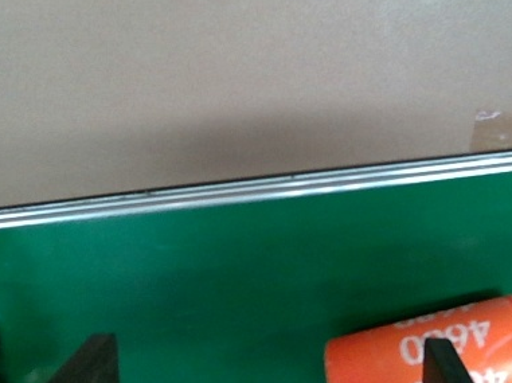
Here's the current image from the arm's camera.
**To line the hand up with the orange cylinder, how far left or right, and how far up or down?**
35 mm right and 21 mm down.

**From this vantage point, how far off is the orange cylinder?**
194 mm.

